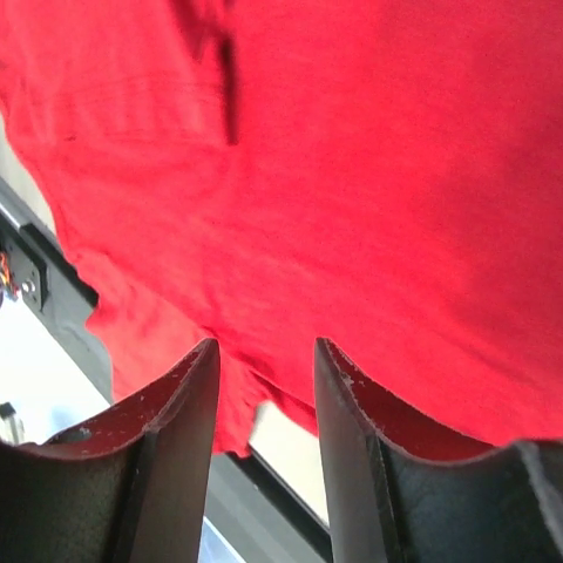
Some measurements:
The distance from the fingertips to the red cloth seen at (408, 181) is 8.1 centimeters.
